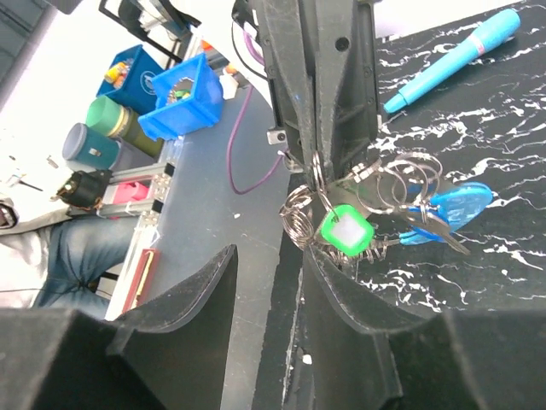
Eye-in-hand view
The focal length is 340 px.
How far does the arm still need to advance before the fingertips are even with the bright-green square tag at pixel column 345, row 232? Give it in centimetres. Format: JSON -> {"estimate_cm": 1.1}
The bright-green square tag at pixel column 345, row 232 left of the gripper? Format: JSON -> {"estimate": false}
